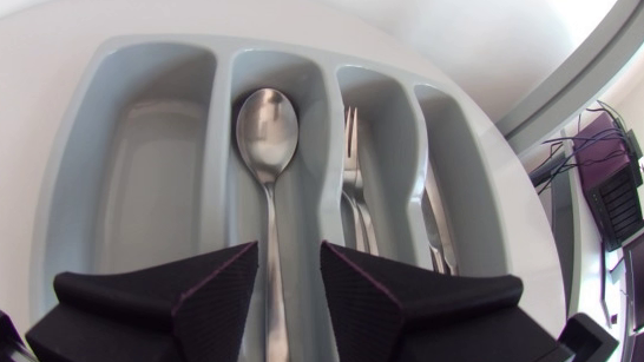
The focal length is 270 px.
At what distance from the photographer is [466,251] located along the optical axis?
0.189 m

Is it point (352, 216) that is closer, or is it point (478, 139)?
point (352, 216)

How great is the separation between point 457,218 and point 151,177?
9.06 inches

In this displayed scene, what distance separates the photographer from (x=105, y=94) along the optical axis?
118 millimetres

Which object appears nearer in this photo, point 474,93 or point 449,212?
point 449,212

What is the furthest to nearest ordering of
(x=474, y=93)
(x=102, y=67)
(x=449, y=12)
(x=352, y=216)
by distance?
(x=474, y=93)
(x=449, y=12)
(x=352, y=216)
(x=102, y=67)

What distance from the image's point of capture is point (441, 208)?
213 mm

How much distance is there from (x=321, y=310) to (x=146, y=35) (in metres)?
0.196

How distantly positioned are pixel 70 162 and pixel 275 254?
0.126 m

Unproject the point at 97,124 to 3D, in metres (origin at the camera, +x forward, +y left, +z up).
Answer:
(0.114, 0.130, 0.033)

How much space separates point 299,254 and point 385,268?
99 millimetres

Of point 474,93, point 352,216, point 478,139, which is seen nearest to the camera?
point 352,216

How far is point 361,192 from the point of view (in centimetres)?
18.8

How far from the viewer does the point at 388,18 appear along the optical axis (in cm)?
39.6

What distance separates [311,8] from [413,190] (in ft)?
0.926

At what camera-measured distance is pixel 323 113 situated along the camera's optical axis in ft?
0.508

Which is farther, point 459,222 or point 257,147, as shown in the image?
point 459,222

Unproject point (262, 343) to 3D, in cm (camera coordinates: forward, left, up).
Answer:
(12.8, 3.1, -9.2)

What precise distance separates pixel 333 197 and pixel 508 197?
10.49 inches

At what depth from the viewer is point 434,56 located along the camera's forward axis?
48.3cm

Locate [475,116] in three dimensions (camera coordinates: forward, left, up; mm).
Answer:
(334, -224, 91)

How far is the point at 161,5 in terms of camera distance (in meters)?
0.222

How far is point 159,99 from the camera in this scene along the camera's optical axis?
16.0 centimetres
